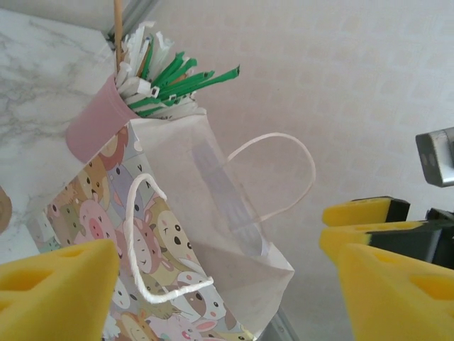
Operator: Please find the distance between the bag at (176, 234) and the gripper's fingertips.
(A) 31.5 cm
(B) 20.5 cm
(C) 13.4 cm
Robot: (C) 13.4 cm
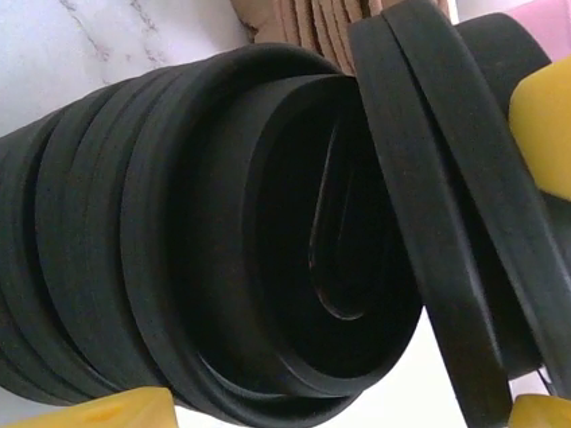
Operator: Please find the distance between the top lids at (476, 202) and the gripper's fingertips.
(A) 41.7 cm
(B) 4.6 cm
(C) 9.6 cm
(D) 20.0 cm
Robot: (B) 4.6 cm
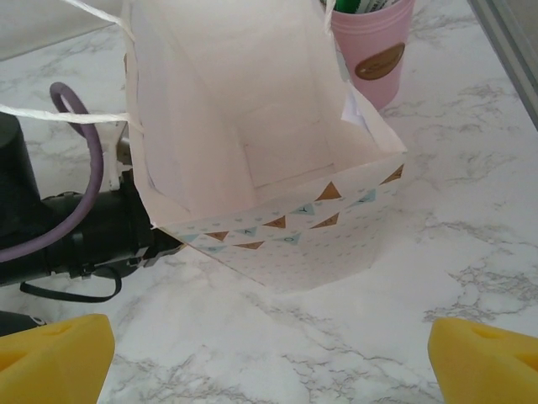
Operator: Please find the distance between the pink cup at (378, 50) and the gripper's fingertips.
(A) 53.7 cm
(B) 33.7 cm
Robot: (B) 33.7 cm
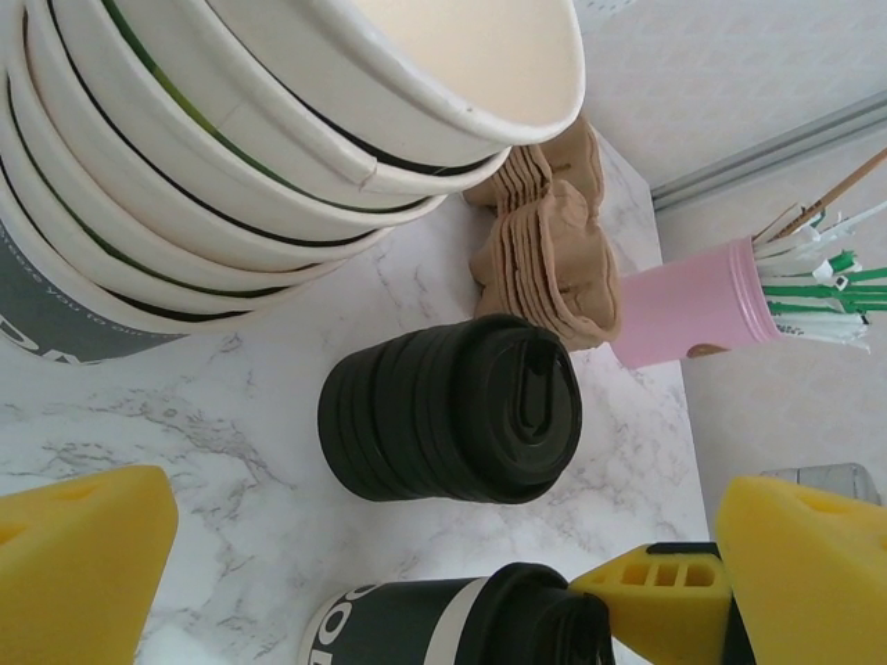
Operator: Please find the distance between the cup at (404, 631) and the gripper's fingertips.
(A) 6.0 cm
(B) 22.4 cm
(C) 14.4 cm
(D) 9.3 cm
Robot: (C) 14.4 cm
